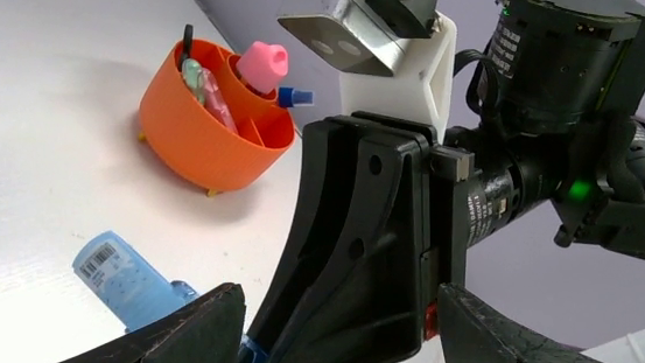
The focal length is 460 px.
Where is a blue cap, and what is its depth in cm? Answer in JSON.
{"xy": [289, 96], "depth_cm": 50.9}
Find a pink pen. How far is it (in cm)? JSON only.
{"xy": [217, 106], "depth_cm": 43.1}
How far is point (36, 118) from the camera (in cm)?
38.8
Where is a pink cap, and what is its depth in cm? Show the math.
Position in the image: (264, 63)
Edge pixels: (249, 83), (281, 46)
Size in pixels = √((281 − 249)² + (83 − 46)²) = 49 px
Physical size ≈ 4.7 cm
Distance = focal length × physical size ÷ size in pixels = 460 × 4.7 ÷ 49 = 44.1 cm
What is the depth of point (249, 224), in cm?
51.8
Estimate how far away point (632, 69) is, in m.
0.20
